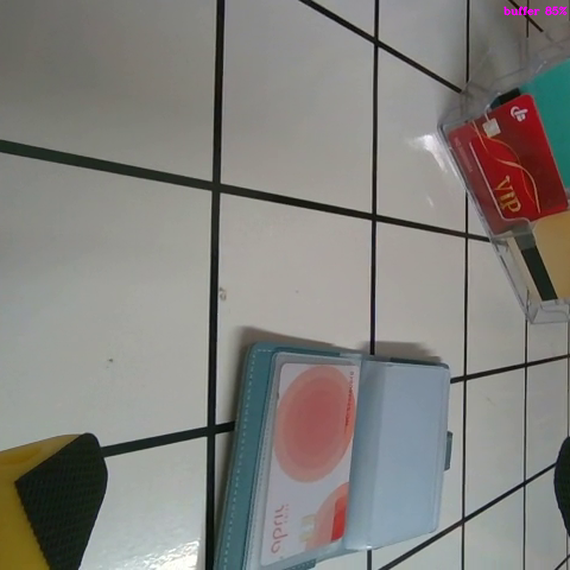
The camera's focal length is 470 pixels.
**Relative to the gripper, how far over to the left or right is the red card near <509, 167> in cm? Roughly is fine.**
Compared with the fingertips, the red card near <509, 167> sits off to the side by 12cm to the right.

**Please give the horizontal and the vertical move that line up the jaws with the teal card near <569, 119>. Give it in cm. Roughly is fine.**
In the wrist camera view, aligning the jaws with the teal card near <569, 119> takes a move of 16cm to the right and 4cm up.

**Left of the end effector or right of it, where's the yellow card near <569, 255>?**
With respect to the fingers, the yellow card near <569, 255> is located on the right.

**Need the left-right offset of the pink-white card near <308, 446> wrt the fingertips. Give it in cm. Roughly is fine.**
Compared with the fingertips, the pink-white card near <308, 446> sits off to the side by 1cm to the left.

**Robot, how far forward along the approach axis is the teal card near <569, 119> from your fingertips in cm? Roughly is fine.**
The fingertips would come level with the teal card near <569, 119> after a forward move of 25cm.

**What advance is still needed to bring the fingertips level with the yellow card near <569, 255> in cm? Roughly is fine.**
The gripper's remaining advance to be level with the yellow card near <569, 255> is 26cm.

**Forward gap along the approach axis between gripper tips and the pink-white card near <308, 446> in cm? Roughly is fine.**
The forward offset of the pink-white card near <308, 446> from the gripper's fingertips along the gripper's pointing direction is 9cm.

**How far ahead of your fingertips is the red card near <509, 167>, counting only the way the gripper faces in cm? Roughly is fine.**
Along where the gripper points, the separation between its tips and the red card near <509, 167> is 25cm.

